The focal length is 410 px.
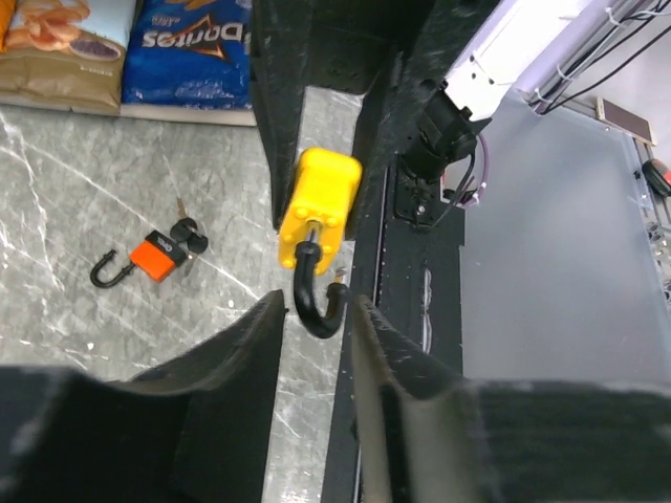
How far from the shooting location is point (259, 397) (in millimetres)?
95

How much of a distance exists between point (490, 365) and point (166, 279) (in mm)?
405

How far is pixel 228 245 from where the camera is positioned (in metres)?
0.490

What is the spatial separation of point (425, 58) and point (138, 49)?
495mm

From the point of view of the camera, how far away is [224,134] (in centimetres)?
55.8

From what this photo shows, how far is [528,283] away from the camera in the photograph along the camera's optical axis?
59.7cm

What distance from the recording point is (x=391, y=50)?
16.8 cm

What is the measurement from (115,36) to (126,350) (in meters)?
0.376

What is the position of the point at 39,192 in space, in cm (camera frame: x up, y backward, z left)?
(6.9, -45.2, 32.9)

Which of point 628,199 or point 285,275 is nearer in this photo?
point 285,275

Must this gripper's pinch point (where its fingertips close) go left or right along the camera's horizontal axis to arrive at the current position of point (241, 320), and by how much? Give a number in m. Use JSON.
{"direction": "left", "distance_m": 0.020}

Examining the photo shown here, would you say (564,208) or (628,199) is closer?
(564,208)

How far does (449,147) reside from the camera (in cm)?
51.9

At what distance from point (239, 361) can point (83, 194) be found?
0.474 meters

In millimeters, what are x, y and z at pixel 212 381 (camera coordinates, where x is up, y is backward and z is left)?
(-22, -70, 21)

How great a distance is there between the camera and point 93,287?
1.398ft

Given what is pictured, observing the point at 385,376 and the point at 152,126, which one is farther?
the point at 152,126

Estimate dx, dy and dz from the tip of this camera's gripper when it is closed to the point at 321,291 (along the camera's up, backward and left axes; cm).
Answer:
(-2.8, -35.0, 1.0)

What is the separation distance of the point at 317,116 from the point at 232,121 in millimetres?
138

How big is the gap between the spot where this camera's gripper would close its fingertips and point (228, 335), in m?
0.053

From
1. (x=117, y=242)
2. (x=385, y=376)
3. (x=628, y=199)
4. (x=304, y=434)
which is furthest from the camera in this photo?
(x=628, y=199)

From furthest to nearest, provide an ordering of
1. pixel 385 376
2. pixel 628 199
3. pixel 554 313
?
pixel 628 199 → pixel 554 313 → pixel 385 376

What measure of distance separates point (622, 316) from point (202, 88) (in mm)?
685

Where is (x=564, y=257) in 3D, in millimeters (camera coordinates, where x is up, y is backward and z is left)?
(-5, -643, -364)

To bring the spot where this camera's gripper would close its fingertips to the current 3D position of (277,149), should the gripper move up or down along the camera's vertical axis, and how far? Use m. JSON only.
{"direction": "up", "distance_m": 0.061}

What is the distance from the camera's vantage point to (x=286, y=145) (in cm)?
16.8

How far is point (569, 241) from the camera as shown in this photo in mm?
663
